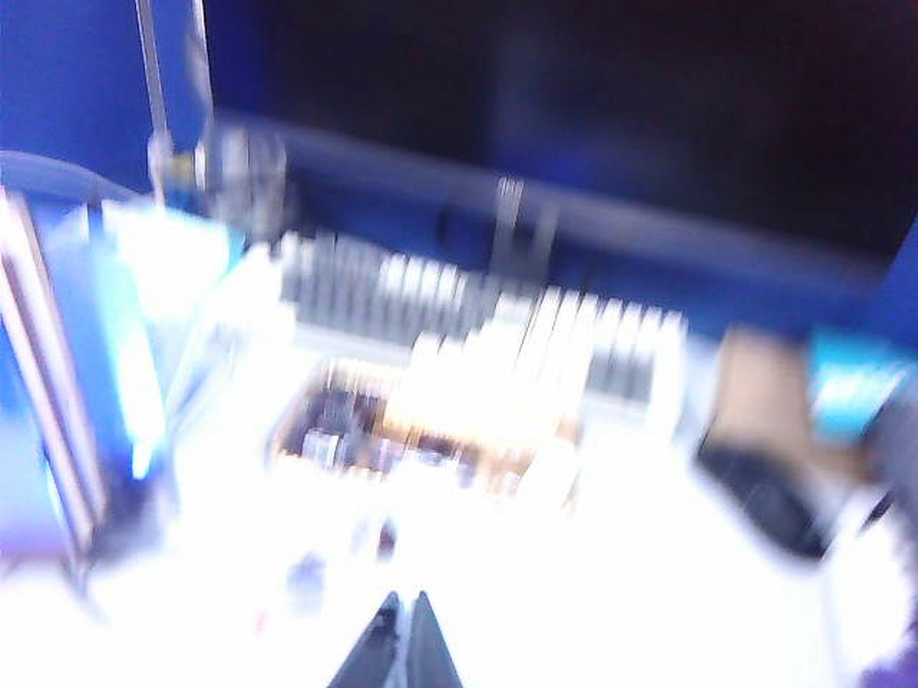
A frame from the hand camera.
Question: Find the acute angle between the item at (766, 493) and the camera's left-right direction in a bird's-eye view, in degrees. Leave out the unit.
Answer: 67

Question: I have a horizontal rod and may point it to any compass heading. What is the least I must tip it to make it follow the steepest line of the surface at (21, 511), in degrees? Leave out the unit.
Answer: 86

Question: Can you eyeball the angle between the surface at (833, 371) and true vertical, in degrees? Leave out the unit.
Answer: 83

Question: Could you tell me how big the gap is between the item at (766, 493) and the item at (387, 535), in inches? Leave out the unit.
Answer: 10.3

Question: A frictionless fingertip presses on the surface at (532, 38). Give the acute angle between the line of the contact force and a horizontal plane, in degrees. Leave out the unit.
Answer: 0

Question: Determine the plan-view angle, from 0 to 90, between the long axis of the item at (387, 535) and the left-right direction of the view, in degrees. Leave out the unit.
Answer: 84

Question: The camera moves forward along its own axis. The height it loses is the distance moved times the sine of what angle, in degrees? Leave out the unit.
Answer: 33

